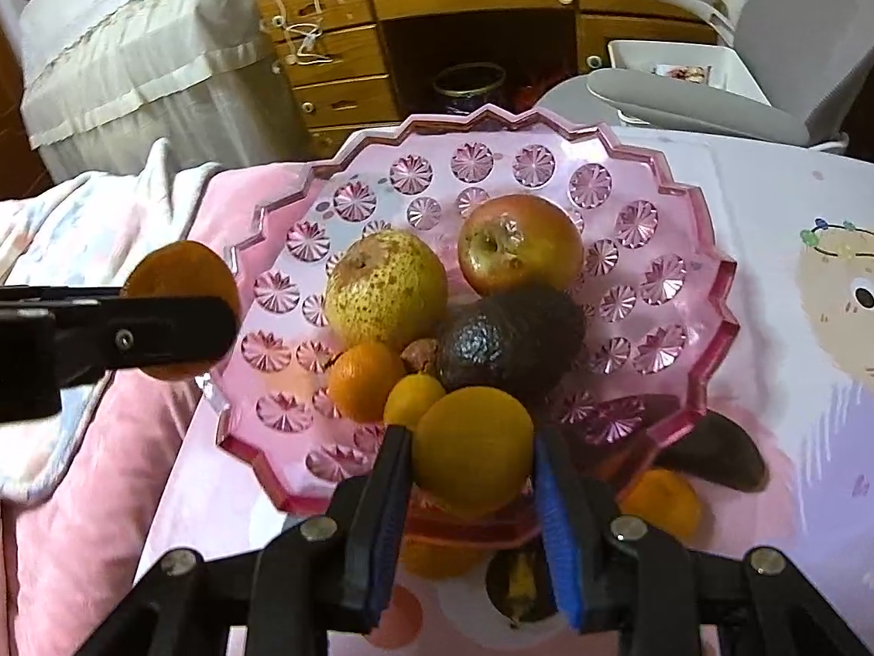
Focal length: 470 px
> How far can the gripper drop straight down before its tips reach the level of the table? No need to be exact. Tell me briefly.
The fingertips are 0.11 metres off the table.
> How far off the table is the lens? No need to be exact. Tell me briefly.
The camera is 0.23 metres above the table.
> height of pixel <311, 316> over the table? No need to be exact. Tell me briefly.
Pixel <311, 316> is 0.03 metres above the table.
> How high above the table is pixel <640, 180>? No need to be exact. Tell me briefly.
Pixel <640, 180> is 0.06 metres above the table.
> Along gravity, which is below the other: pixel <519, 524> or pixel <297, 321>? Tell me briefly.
The one that's lower is pixel <297, 321>.
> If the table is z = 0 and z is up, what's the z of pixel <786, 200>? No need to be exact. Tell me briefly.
Relative to the table, the height of pixel <786, 200> is 0.00 metres.
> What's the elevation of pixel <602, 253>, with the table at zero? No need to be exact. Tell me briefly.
Measured up from the table, pixel <602, 253> is at 0.03 metres.
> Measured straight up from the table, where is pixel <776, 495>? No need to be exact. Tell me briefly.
Relative to the table, the height of pixel <776, 495> is 0.00 metres.
